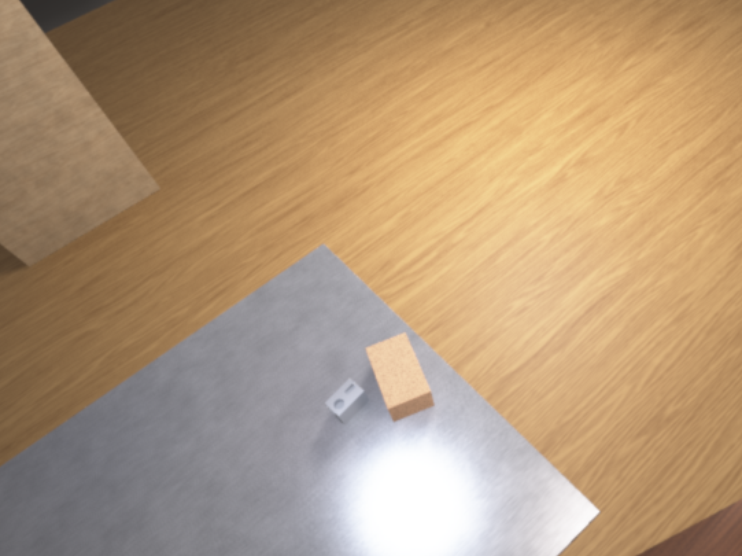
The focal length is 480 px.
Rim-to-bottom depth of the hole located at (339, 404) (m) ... 0.013
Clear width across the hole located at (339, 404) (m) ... 0.021
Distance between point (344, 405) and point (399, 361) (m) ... 0.130
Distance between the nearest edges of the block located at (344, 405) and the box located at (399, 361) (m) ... 0.030
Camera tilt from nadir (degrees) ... 40
